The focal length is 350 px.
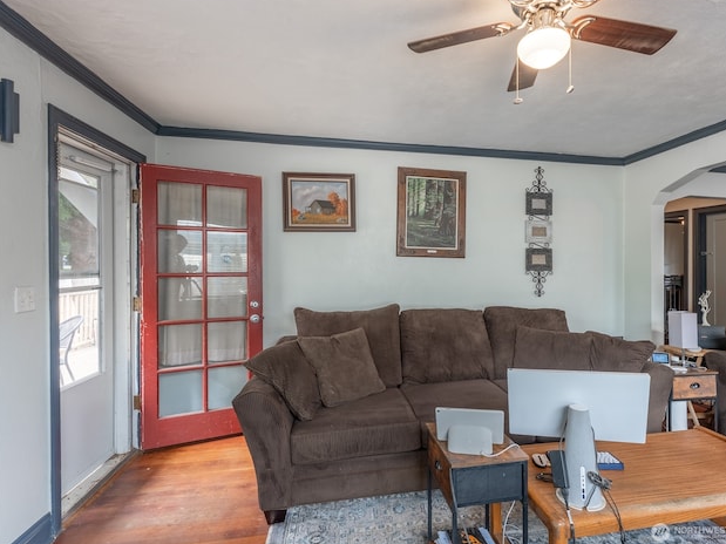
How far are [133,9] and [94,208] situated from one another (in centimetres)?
136

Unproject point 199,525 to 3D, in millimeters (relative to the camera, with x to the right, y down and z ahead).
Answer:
(-831, 1298, 1792)

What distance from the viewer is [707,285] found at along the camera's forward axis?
4498mm

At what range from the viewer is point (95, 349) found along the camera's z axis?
93.6 inches

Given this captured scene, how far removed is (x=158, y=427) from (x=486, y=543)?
7.41ft

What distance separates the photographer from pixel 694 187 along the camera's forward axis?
3.56 metres

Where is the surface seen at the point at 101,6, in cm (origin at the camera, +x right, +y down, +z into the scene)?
(-111, -113, 151)

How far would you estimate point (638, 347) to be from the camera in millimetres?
2149

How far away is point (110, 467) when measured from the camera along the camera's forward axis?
2337mm

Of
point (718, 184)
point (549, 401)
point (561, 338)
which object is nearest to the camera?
point (549, 401)

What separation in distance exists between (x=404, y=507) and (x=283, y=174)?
2541 mm

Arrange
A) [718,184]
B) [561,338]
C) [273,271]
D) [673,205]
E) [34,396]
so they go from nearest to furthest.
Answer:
[34,396] < [561,338] < [273,271] < [718,184] < [673,205]

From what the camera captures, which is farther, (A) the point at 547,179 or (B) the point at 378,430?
(A) the point at 547,179

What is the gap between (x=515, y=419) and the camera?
4.11ft

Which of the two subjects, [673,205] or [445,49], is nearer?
[445,49]

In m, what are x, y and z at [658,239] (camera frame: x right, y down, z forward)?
(2.75, -0.30, 3.21)

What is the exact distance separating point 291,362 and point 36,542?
1.37 metres

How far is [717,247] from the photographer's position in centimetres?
444

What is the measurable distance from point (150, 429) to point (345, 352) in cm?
154

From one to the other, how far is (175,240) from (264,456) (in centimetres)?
171

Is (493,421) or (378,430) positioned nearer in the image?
(493,421)

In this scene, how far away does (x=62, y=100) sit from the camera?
1868mm

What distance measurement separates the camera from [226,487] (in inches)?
83.3
